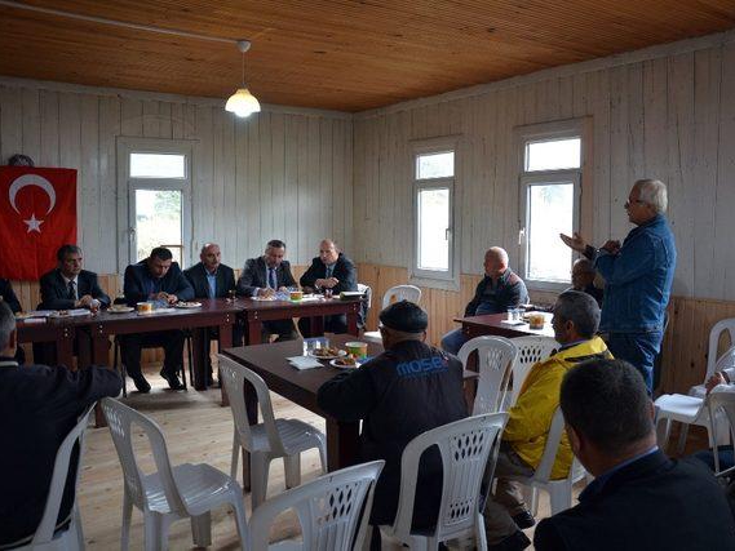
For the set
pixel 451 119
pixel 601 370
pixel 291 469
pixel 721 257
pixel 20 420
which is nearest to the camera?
pixel 601 370

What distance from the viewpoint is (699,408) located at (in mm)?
3568

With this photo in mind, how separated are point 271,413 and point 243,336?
2928 millimetres

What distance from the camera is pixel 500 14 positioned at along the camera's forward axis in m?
4.03

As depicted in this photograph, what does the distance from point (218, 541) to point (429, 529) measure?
1187 millimetres

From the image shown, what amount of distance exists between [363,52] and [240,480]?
3.17 meters

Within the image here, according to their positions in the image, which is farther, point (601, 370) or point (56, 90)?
point (56, 90)

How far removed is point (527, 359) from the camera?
12.1 feet

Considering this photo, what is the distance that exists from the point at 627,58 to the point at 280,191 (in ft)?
13.1

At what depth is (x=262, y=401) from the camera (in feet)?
9.02

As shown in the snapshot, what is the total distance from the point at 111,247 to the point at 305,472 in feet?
12.5

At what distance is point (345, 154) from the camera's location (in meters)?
7.97

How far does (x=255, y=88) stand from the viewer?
256 inches

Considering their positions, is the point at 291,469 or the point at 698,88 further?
the point at 698,88

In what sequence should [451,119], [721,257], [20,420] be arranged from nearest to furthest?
[20,420] → [721,257] → [451,119]

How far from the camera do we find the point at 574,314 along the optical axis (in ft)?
8.15

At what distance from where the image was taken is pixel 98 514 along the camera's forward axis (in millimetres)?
3343

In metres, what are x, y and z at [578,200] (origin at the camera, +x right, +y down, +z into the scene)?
(1.68, -0.60, 5.30)

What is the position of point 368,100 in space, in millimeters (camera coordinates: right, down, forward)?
(15, -1853, 7073)

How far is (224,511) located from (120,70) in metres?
4.03

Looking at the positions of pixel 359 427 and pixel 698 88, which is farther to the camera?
pixel 698 88

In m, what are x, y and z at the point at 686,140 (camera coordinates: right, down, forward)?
(2.20, -0.94, 4.56)

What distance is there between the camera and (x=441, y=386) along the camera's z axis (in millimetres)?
2386
